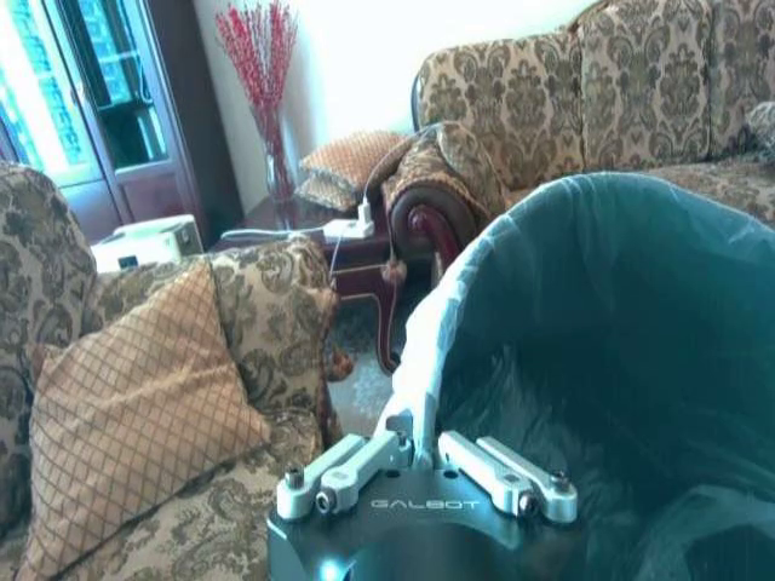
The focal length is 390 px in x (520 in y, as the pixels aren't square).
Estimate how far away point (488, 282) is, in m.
0.196
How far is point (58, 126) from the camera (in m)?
1.992
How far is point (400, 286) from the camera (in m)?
1.547
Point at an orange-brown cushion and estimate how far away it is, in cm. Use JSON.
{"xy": [141, 408], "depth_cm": 79.8}
